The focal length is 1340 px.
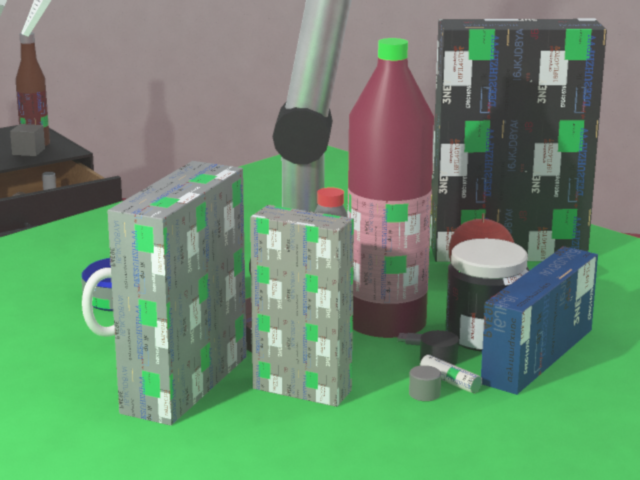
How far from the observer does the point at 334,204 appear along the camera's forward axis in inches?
59.09

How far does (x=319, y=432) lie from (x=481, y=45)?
1.732 ft

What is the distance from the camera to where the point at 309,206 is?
1.612 m

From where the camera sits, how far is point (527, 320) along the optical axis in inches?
50.68

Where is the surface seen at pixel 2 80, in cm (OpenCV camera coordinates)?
(-100.7, -50.6, 423.9)

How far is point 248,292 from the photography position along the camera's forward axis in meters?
1.536

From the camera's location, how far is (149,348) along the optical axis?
48.27 inches

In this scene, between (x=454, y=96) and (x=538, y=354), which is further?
(x=454, y=96)

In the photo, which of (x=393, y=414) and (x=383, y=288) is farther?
(x=383, y=288)

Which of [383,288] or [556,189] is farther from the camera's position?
[556,189]

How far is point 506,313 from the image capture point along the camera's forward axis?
1284 mm

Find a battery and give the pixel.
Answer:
[454,374]

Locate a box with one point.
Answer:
(517, 130)

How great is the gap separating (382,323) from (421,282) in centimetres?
6.0

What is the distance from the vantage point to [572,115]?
1.560 m

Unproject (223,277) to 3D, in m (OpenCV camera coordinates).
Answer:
(-0.094, 0.037, 1.301)

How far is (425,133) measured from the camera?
1.359m

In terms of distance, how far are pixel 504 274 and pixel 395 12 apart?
8.718 ft

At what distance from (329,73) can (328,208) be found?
16.7 cm
